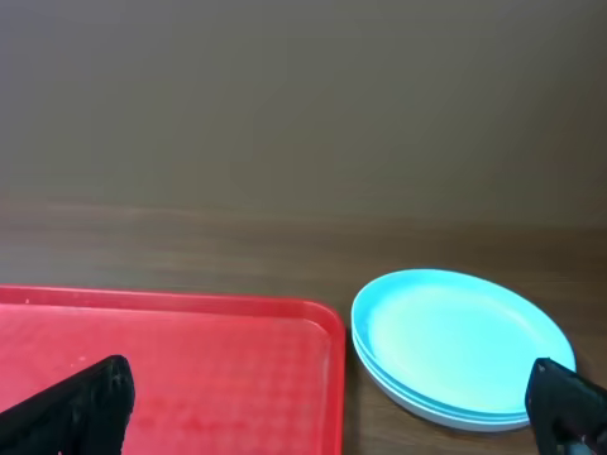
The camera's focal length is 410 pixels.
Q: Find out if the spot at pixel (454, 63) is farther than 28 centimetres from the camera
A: yes
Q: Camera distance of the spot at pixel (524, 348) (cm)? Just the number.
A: 34.8
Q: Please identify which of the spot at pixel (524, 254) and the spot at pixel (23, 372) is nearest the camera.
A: spot at pixel (23, 372)
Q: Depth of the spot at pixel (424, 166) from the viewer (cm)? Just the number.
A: 56.3
